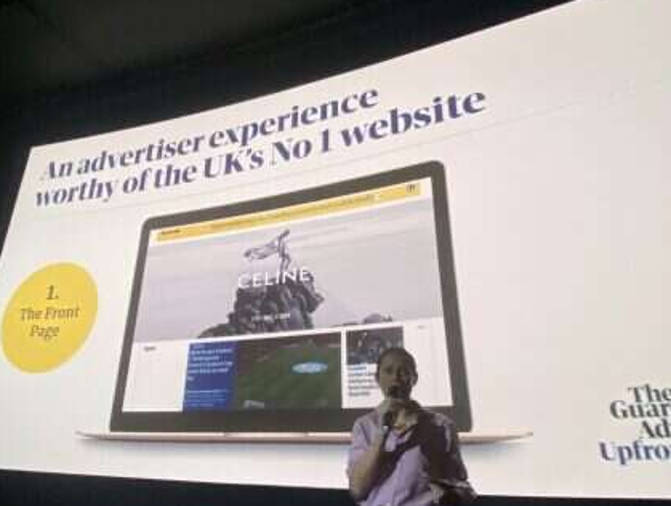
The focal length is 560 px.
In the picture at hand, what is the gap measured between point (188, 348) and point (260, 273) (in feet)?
1.59

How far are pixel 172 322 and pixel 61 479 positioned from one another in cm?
152

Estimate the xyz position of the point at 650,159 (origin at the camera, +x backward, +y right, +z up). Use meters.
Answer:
(-2.16, 1.14, 0.33)

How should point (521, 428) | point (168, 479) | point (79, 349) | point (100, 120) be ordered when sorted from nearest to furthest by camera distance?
point (521, 428) < point (168, 479) < point (79, 349) < point (100, 120)

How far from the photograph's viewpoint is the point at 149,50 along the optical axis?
12.6 ft

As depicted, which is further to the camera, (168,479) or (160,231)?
(160,231)

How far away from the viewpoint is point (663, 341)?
191cm

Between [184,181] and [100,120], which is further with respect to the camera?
[100,120]

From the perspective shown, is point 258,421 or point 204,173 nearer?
point 258,421

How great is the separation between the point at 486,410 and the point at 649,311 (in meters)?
0.64

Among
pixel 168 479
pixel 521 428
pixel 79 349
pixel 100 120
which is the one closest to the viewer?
pixel 521 428

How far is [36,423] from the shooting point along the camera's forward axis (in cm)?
274

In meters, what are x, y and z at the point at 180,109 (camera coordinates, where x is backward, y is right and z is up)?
(-3.80, -1.05, 0.95)

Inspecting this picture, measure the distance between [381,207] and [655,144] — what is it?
1041 mm

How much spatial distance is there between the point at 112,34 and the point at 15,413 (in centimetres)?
243

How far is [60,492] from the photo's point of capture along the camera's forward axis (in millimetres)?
3271

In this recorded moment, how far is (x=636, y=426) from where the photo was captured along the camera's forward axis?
1.85 m

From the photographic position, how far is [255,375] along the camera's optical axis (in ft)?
7.75

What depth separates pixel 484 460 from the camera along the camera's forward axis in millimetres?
2005

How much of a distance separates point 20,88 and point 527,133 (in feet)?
12.1

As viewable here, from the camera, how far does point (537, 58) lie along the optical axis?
2539mm

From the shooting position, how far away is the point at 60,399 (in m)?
2.74

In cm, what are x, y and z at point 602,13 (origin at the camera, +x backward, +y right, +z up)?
(-249, 110, 98)
